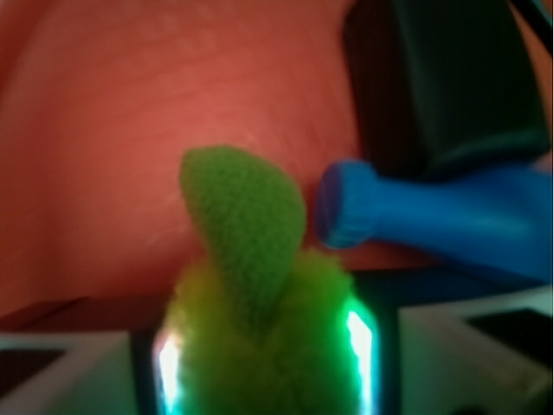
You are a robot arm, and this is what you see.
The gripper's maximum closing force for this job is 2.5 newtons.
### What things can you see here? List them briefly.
Fuzzy green object, blue bottle-shaped object, dark block, reddish surface, gripper parts

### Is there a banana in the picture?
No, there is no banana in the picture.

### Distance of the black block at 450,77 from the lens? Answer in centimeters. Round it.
About 6 centimeters.

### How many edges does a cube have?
A cube has twelve edges.

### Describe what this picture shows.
A blurry close-up shows a fuzzy green object near the gripper, with a blue bottle-shaped object and a dark block on a reddish surface.

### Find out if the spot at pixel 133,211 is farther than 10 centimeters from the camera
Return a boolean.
False

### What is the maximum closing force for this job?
The maximum closing force is 2.5 newtons.

